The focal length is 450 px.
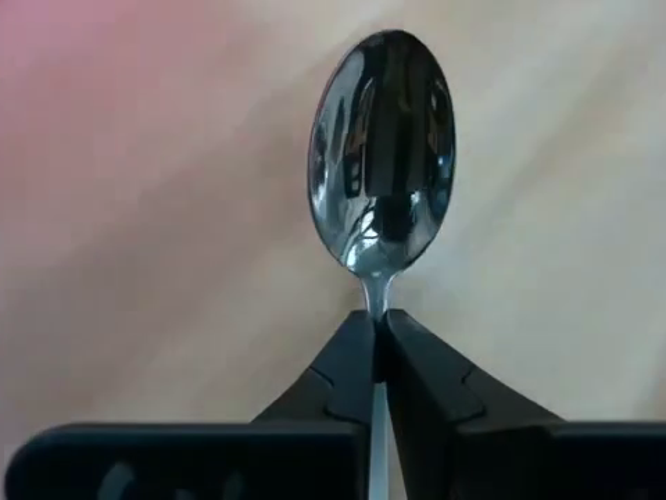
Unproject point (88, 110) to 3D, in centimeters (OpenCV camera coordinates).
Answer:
(-6.2, -3.5, 11.4)

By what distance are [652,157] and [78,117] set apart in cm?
17.2

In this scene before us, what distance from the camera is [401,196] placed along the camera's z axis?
102mm

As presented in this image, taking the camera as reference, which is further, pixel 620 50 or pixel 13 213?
pixel 620 50

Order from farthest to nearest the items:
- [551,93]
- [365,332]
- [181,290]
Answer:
[551,93] > [181,290] > [365,332]

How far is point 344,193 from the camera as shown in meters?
0.103

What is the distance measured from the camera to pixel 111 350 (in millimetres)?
105

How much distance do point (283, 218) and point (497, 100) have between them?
7.7cm

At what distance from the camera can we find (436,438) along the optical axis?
0.065 meters

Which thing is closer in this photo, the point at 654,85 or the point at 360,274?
the point at 360,274

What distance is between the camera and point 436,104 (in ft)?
0.342

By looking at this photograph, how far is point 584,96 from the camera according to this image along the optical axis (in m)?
0.145

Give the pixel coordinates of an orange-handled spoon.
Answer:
[382,154]

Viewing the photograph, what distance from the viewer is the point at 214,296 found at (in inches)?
4.40

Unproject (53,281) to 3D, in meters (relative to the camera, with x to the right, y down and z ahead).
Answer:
(-0.065, 0.007, 0.106)

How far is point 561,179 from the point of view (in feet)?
0.449

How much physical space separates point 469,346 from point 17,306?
11.2cm

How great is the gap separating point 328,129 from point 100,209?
59 mm
